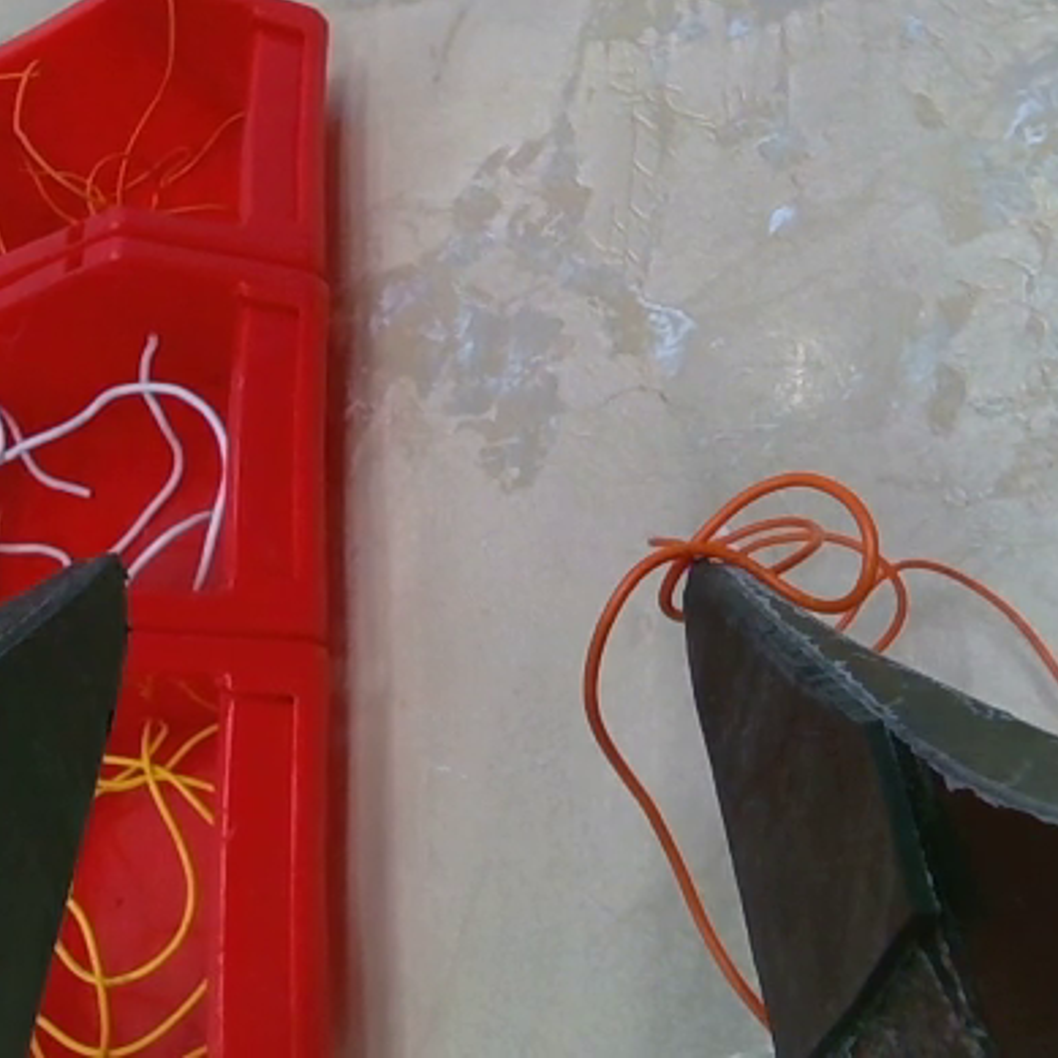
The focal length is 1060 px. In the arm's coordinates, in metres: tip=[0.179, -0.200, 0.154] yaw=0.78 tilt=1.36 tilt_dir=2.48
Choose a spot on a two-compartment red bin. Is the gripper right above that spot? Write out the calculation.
Two-compartment red bin: at (161, 107)
Where the gripper would land: (709, 749)
Error right in the picture ≈ -0.181 m
Error up in the picture ≈ 0.256 m
Picture right, in the arm's axes = (cos(yaw), sin(yaw)) = (cos(0.78), sin(0.78)) = (0.711, 0.703)
Picture up, in the arm's axes = (-sin(yaw), cos(yaw)) = (-0.703, 0.711)
Move = error right × picture right + error up × picture up = -0.181 × (0.711, 0.703) + 0.256 × (-0.703, 0.711) = (-0.309, 0.055) m
New position = tip + move = (0.179, -0.200) + (-0.309, 0.055) = (-0.130, -0.145) m
Distance to move = √((-0.309)² + 0.055²) = 0.314 m
Lined up (within 0.02 m)? 0.314 ≥ 0.02, so no
